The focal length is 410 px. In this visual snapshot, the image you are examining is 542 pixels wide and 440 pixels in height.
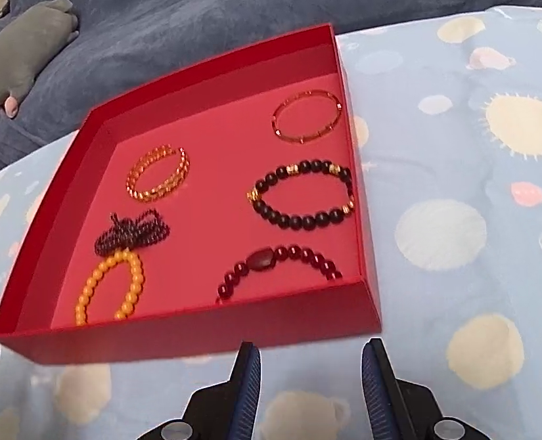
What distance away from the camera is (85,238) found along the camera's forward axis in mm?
315

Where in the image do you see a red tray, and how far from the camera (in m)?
(190, 341), 0.190 m

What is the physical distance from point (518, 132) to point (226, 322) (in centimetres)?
20.8

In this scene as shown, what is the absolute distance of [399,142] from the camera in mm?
252

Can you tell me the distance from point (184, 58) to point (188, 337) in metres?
0.747

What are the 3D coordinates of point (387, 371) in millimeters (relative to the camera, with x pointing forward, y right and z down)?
(95, 29, 38)

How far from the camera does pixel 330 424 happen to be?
158 millimetres

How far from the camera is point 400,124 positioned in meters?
0.263

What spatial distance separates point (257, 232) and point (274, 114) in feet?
0.374

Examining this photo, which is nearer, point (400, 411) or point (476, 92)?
point (400, 411)

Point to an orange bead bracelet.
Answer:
[110, 286]

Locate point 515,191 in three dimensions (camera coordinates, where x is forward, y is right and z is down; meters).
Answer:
(0.195, 0.133, -0.018)

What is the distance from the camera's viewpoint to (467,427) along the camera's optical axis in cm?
7.0

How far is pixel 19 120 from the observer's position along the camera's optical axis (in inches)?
37.08

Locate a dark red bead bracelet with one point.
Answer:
(278, 265)

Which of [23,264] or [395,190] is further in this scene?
[23,264]

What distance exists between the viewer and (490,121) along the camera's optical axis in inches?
9.20

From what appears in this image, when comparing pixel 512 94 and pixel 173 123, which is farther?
pixel 173 123

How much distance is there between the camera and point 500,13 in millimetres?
312

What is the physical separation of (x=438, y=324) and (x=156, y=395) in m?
0.150
